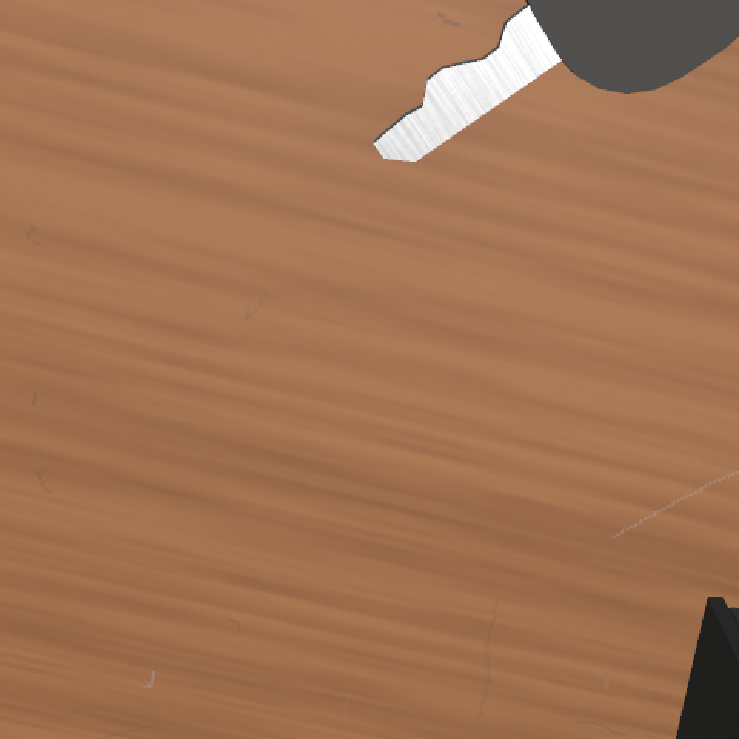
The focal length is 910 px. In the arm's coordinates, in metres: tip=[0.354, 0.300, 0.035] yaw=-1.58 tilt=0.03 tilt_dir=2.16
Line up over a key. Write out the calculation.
Key: at (585, 46)
Where the gripper would land: (323, 384)
Error right in the picture: about 0.031 m
Error up in the picture: about 0.047 m
Picture right, in the arm's axes = (cos(yaw), sin(yaw)) = (cos(-1.58), sin(-1.58)) = (-0.009, -1.000)
Picture up, in the arm's axes = (-sin(yaw), cos(yaw)) = (1.000, -0.009)
Move = error right * picture right + error up * picture up = 0.031 * (-0.009, -1.000) + 0.047 * (1.000, -0.009) = (0.047, -0.031) m
Goal = tip + move = (0.354, 0.300) + (0.047, -0.031) = (0.401, 0.269) m
Distance to move = sqrt(0.047^2 + (-0.031)^2) = 0.056 m
Already lined up (within 0.02 m)? 0.056 >= 0.02, so no
